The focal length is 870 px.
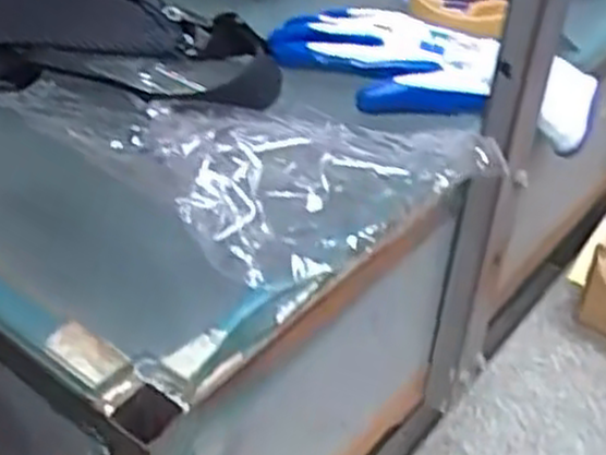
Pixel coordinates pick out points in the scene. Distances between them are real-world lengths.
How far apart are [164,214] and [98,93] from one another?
0.267 ft

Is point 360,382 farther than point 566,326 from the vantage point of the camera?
No

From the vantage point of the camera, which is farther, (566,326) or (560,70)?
(566,326)

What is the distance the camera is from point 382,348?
20.83 inches

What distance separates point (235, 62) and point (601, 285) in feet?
1.115

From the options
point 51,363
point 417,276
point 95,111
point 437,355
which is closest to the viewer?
point 51,363

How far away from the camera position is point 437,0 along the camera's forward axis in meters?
0.586

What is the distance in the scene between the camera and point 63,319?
38.0 cm

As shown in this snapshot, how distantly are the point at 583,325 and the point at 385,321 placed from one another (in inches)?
10.81

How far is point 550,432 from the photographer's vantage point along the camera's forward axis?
64.0cm

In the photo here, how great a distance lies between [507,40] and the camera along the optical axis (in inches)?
16.92

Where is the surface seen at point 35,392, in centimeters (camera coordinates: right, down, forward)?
(-11.9, 7.3, 39.0)

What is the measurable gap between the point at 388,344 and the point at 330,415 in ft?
0.199

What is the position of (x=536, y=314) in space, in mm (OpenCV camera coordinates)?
(195, 72, 733)

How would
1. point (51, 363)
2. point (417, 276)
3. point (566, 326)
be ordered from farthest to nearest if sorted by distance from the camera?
point (566, 326), point (417, 276), point (51, 363)

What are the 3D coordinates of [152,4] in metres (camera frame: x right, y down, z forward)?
(-0.096, -0.142, 0.553)

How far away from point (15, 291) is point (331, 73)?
236 millimetres

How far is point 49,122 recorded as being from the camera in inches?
18.74

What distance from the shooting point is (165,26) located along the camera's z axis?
54.4 cm

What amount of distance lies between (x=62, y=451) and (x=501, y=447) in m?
0.343

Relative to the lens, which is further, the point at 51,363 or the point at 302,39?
the point at 302,39

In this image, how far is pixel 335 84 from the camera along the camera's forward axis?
0.527 meters

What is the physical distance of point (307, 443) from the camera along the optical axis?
1.599 ft
